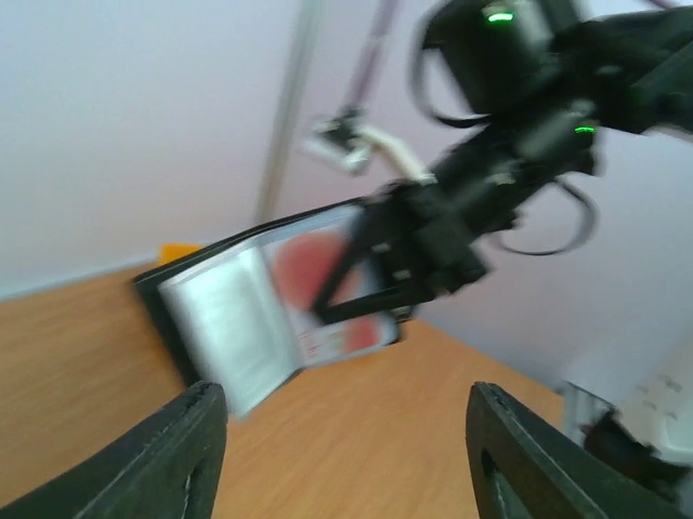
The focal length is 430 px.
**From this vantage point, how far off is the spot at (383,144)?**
Around 243 millimeters.

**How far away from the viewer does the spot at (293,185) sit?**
Around 963 millimeters.

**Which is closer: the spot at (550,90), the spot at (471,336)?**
The closer one is the spot at (550,90).

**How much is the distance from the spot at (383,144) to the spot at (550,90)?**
About 98 millimeters, straight-line.

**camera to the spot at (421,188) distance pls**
Depth: 226 millimeters.

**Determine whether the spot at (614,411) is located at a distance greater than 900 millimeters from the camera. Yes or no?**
no

